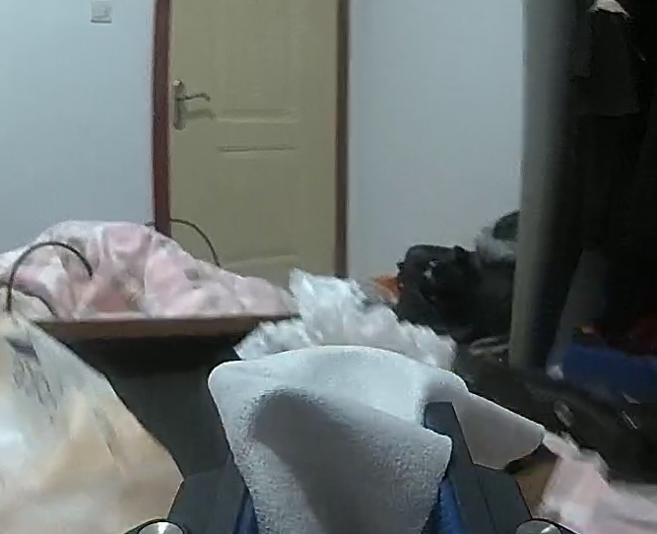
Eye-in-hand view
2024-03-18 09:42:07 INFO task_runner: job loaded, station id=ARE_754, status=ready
Give the 3D distance separating the matt grey cloth seen at (342, 509) and the spot at pixel (339, 495). Answer in millimetres.
Answer:
About 3 mm
Not the pixel distance, the real one: how far is the spot at pixel (434, 488) from the spot at pixel (255, 51) in millimetres?
Answer:
About 2531 mm
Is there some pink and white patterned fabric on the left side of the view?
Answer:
Yes, there is.
Is it the spot at pixel (103, 98) or the matt grey cloth seen at (342, 509) that's farther from the camera?
Answer:
The spot at pixel (103, 98)
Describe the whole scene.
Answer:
A gripper in the foreground holds a pale cloth in a cluttered indoor room. Behind it are crumpled plastic, a heap of soft fabric and a closed door set in a light wall. Dark items are piled up and hanging on the right.
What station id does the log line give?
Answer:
ARE_754
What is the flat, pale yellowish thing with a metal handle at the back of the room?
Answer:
A door
